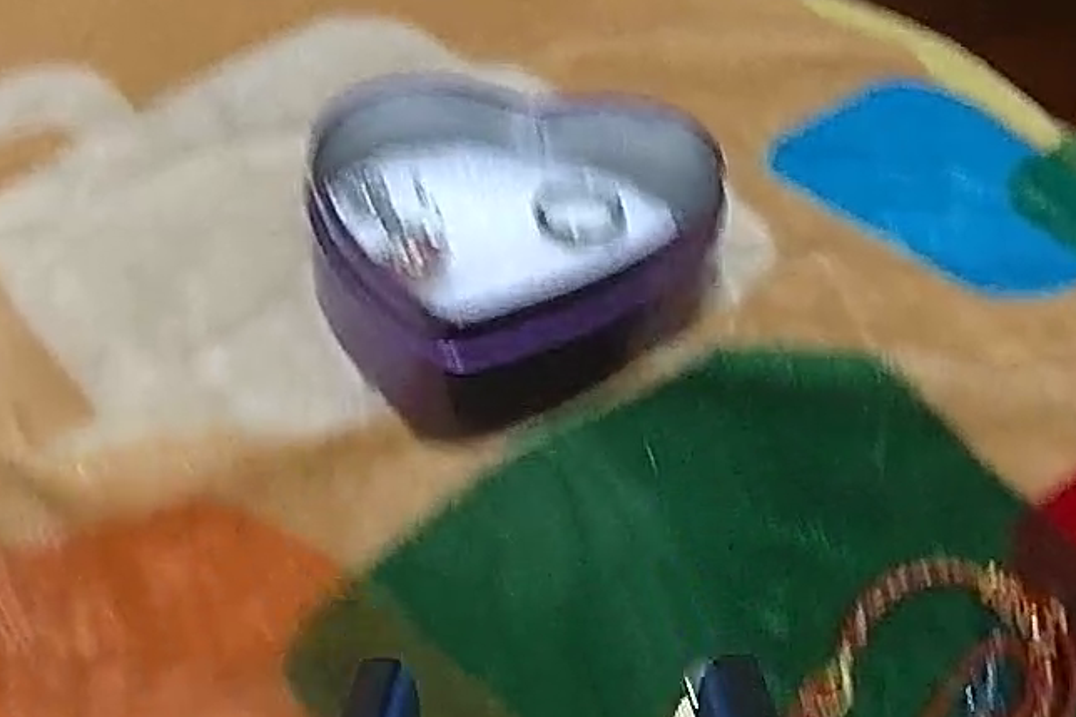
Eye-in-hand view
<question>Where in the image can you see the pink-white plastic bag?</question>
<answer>pink-white plastic bag not found</answer>
<question>At which pixel can you see the heart-shaped tin, and how far away, in centimetres?</question>
<answer>(515, 258), 22.8 centimetres</answer>
